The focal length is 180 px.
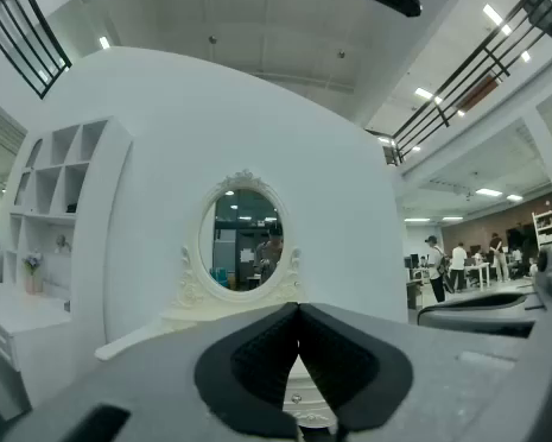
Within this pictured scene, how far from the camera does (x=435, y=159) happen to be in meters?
2.316

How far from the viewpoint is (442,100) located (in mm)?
2022

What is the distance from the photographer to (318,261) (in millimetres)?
993

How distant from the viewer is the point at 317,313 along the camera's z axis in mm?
93

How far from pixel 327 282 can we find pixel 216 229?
2.259ft

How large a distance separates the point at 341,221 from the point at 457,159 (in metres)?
2.773

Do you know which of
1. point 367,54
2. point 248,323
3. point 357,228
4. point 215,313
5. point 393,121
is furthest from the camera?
point 393,121

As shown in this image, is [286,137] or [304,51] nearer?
[286,137]

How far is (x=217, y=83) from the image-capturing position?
1273mm

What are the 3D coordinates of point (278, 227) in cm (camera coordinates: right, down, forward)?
(1.3, 3.7, 102.0)

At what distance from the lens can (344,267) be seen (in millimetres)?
996

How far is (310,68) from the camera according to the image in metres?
3.796

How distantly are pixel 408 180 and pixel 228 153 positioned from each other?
3.650 metres

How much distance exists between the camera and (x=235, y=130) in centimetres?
115.8

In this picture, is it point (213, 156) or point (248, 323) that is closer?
point (248, 323)

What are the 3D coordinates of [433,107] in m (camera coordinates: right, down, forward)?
(2.917, -2.169, 2.279)

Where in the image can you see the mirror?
(245,241)

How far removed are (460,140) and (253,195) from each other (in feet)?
10.246
